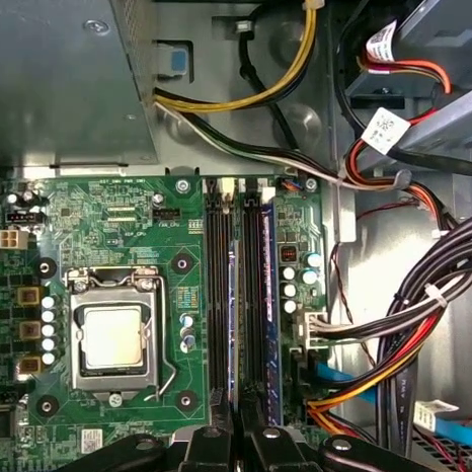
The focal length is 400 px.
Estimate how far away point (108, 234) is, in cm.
22.1
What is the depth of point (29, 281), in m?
0.217
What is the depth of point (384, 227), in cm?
24.7
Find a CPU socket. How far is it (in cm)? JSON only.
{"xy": [116, 301], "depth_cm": 21.5}
